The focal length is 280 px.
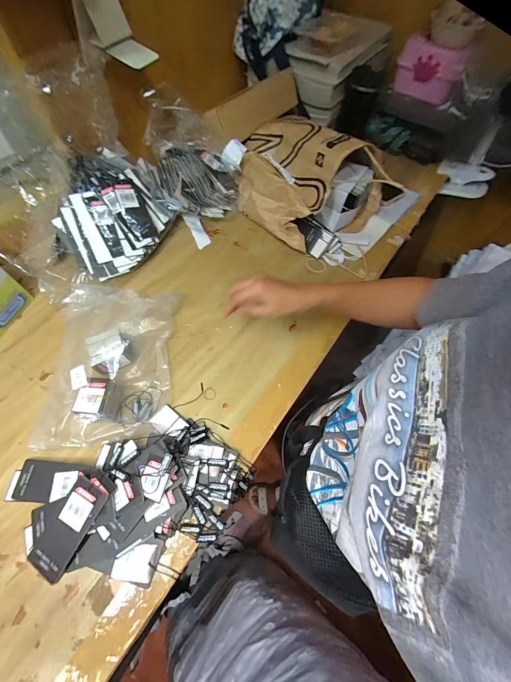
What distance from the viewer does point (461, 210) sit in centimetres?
102.2

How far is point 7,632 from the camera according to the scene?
31.0 centimetres

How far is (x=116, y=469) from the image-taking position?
36.7cm

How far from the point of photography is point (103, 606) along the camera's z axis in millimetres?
324

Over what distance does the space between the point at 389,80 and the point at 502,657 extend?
1.208m

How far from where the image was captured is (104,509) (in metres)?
0.348

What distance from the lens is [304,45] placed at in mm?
648

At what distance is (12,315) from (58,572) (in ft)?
1.318

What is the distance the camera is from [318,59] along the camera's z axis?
0.643 meters

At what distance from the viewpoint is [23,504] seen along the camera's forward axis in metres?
0.365

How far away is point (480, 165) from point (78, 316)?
98.9 centimetres

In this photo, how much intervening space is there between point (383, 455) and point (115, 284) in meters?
0.511

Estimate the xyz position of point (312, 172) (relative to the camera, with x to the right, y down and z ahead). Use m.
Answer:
(0.109, -0.320, 0.533)

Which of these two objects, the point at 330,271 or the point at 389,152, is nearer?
the point at 330,271

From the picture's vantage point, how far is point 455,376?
0.713 ft

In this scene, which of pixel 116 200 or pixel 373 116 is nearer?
pixel 116 200

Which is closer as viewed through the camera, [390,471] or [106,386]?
[390,471]

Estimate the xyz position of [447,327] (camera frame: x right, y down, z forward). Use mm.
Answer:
(169, -12, 247)

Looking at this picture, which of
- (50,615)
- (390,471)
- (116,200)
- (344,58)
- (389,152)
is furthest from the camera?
(389,152)

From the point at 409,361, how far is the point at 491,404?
8.5 centimetres

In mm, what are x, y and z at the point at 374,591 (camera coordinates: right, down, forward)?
(83, 174, 194)

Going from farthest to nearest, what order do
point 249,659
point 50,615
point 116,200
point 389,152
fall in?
point 389,152
point 249,659
point 116,200
point 50,615

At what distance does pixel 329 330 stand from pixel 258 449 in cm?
23.8
